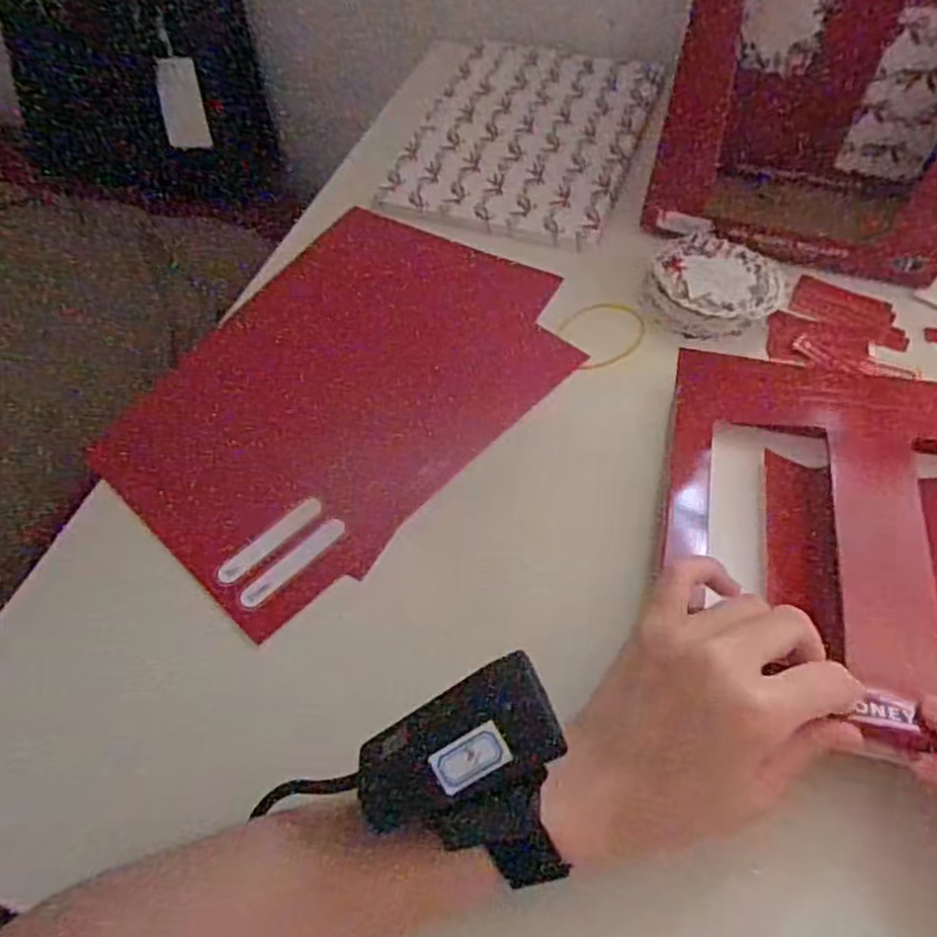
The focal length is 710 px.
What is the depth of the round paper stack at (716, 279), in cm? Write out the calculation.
Endpoints: (644, 287), (788, 287)
True size ≈ 9.4 cm
Size in pixels = 788 - 644 = 144 px
Depth = focal length * true size / size in pixels = 710 * 9.4 / 144 = 46.3 cm
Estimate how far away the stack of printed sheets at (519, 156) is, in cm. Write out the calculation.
Endpoints: (375, 203), (663, 72)
True size ≈ 26.2 cm
Size in pixels = sqrt((663 - 375)^2 + (203 - 72)^2) = 316 px
Depth = focal length * true size / size in pixels = 710 * 26.2 / 316 = 58.9 cm
